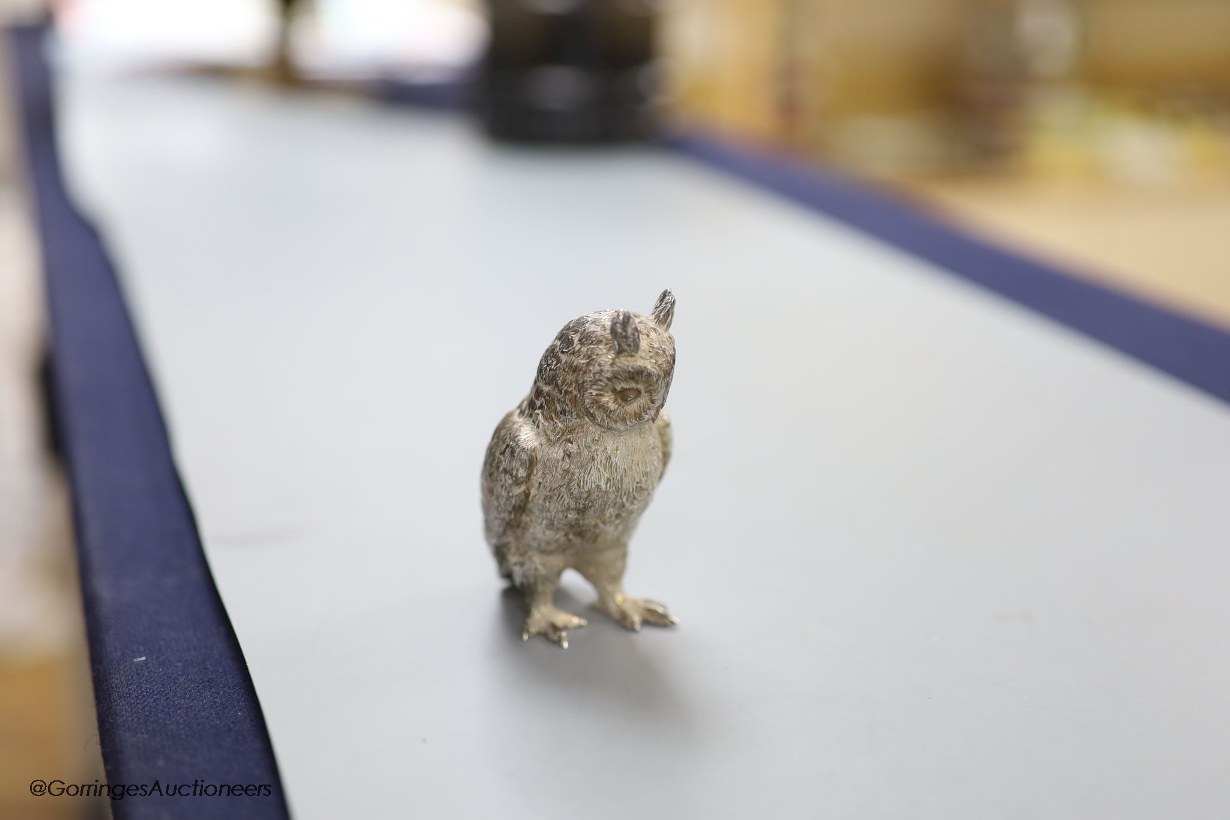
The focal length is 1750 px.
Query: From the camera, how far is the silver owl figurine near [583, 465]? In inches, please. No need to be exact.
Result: 16 in
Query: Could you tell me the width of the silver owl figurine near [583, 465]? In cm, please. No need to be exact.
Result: 4 cm
